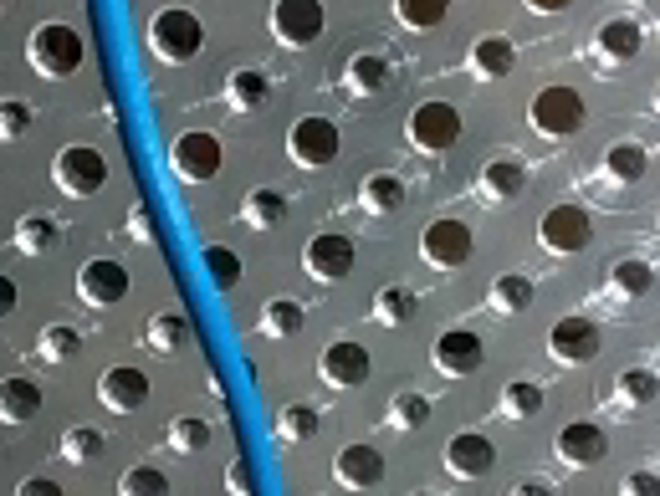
> Give an estimate of the distance between pixel <222, 258> and pixel <555, 161>.
Options: 0.059 meters | 0.113 meters
0.059 meters
> How far off is pixel <616, 227> from whoever took this picture?
Options: 1.199 meters | 2.566 meters | 0.262 meters | 0.560 meters
0.262 meters
> How far away does pixel <48, 396> sit from the point where this was shot?
Options: 0.275 meters | 0.525 meters
0.275 meters
> Where along the depth axis is pixel <222, 258>, counting from the camera?
Options: 0.382 meters | 0.271 meters | 0.541 meters
0.271 meters
> I'm checking: pixel <493, 166> further than 0.1 meters from the camera?
Options: No | Yes
Yes
